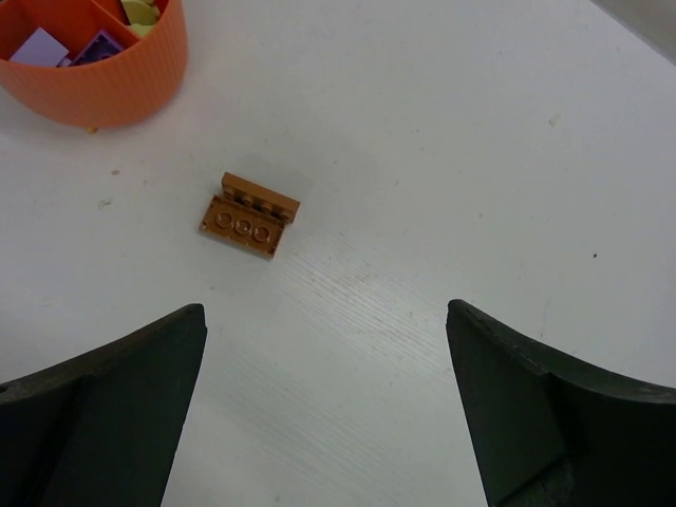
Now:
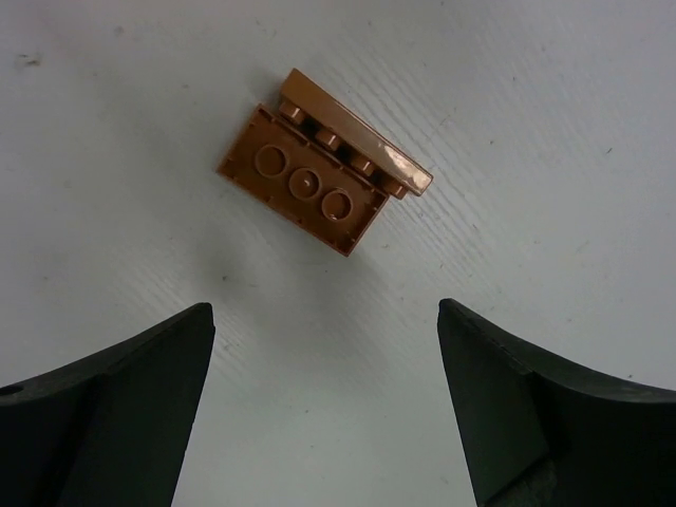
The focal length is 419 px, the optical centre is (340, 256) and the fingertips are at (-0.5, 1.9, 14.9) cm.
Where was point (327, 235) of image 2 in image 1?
[260, 247]
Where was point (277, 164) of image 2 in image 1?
[227, 219]
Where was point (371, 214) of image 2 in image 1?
[280, 233]
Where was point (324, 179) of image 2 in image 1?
[252, 222]
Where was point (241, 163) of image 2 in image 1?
[209, 223]
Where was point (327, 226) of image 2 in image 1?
[259, 244]
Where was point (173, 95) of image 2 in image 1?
[172, 203]
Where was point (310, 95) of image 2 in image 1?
[234, 180]
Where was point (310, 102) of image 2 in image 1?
[234, 183]
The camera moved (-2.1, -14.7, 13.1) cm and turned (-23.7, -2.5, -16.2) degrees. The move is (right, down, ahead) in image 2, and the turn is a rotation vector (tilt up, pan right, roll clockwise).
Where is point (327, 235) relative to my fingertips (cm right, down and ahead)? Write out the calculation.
In image 1: (260, 247)
Lens distortion: small
With the camera's turn undone = (260, 247) rotated by (23.7, 2.5, 16.2) degrees = (304, 41)
Disparity in y = 41 - 235 = -194 px
Pixels from centre = 41 - 256 = -215 px
Depth = (focal length * move down - pixels from centre * move ahead) / disparity = (419 * (-14.7) - (-215) * 13.1) / (-194) = (-6159.3 - (-2816.5)) / (-194) = -3342.8 / (-194) = 17.2 cm
Right of the camera = (x - centre x) * depth / focal length = (327 - 340) * 17.2 / 419 = -0.5 cm
Down from the camera = (y - centre y) * depth / focal length = (235 - 256) * 17.2 / 419 = -0.9 cm
Offset = (right, down, depth) - fingertips = (-0.5, -0.9, 17.2) - (-0.5, 1.9, 14.9) = (0.0, -2.8, 2.3) cm
If I closed now, would that point be between the fingertips? no
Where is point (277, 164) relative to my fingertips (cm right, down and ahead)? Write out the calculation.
In image 1: (227, 219)
Lens distortion: small
With the camera's turn undone = (227, 219) rotated by (23.7, 2.5, 16.2) degrees = (275, -4)
Disparity in y = -4 - 164 = -168 px
Pixels from centre = -4 - 256 = -260 px
Depth = (focal length * move down - pixels from centre * move ahead) / disparity = (419 * (-14.7) - (-260) * 13.1) / (-168) = (-6159.3 - (-3406)) / (-168) = -2753.3 / (-168) = 16.4 cm
Right of the camera = (x - centre x) * depth / focal length = (277 - 340) * 16.4 / 419 = -2.5 cm
Down from the camera = (y - centre y) * depth / focal length = (164 - 256) * 16.4 / 419 = -3.6 cm
Offset = (right, down, depth) - fingertips = (-2.5, -3.6, 16.4) - (-0.5, 1.9, 14.9) = (-2.0, -5.5, 1.5) cm
If I closed now, would that point be between the fingertips? no
